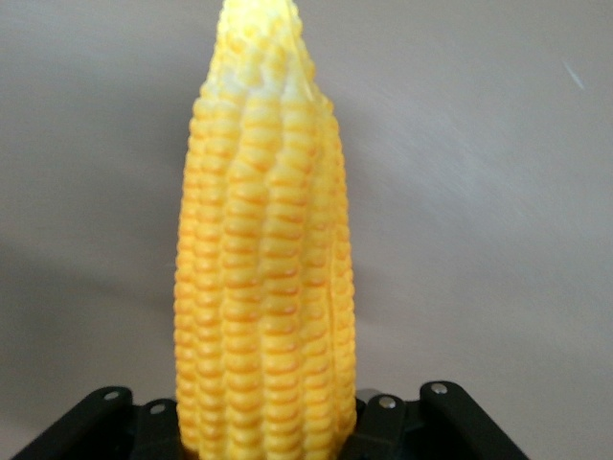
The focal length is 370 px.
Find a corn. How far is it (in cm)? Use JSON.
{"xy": [264, 335], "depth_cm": 8.7}
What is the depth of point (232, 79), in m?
0.091
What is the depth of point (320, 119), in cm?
9.4
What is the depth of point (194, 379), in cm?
9.0
